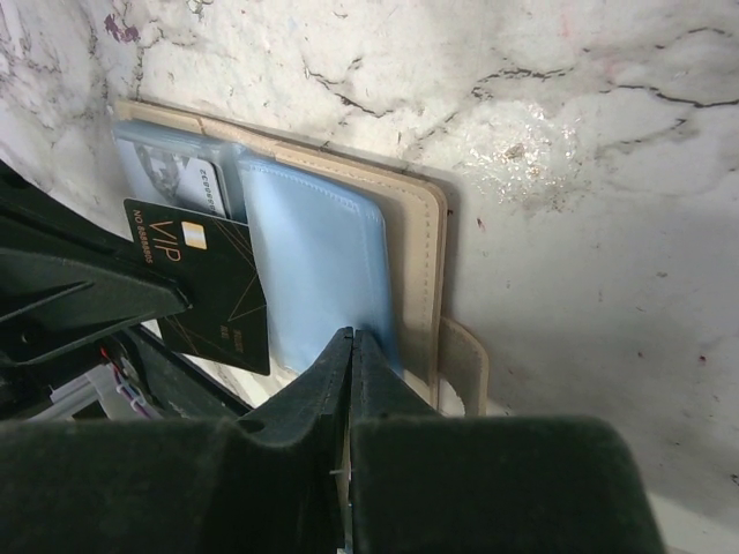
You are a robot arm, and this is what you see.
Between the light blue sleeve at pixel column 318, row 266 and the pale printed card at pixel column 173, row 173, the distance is 68mm.
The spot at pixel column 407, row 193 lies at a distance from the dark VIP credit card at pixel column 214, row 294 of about 108mm.
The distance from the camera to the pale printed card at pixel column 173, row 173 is 165mm.
